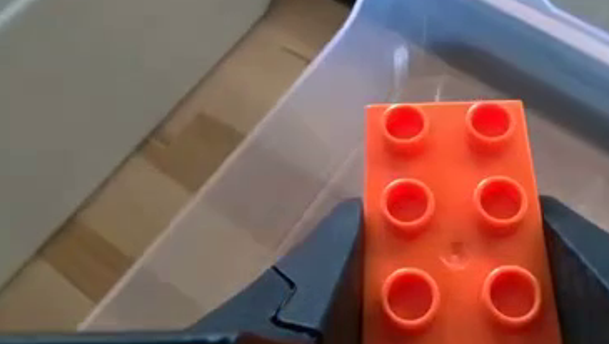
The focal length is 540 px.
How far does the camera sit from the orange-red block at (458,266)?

About 9 cm.

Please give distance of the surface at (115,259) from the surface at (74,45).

Best guess: 7 cm.

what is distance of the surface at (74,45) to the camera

The surface at (74,45) sits about 15 cm away.

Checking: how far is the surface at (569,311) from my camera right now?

It's about 8 cm away.

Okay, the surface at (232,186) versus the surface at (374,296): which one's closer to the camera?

The surface at (374,296).

